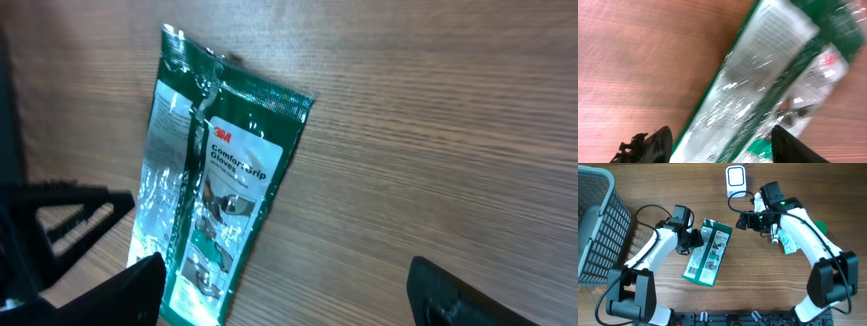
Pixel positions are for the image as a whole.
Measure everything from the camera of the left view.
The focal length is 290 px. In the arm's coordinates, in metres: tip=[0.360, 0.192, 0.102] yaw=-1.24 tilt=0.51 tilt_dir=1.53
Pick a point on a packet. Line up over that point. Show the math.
Packet: at (217, 189)
Spot straight below the gripper: (366, 177)
Offset right in the image: about -0.126 m
Offset up in the image: about -0.030 m
Image right, in the arm's axes = (cos(yaw), sin(yaw)) = (cos(-1.24), sin(-1.24)) = (0.325, -0.946)
Image up, in the arm's axes = (-sin(yaw), cos(yaw)) = (0.946, 0.325)
Move = offset right * image right + offset up * image up = -0.126 * (0.325, -0.946) + (-0.030) * (0.946, 0.325) = (-0.069, 0.109) m
New position = tip + move = (0.360, 0.192) + (-0.069, 0.109) = (0.291, 0.301) m
Length of the move = sqrt((-0.069)^2 + 0.109^2) = 0.129 m
Already lined up (within 0.02 m)? 0.129 >= 0.02, so no
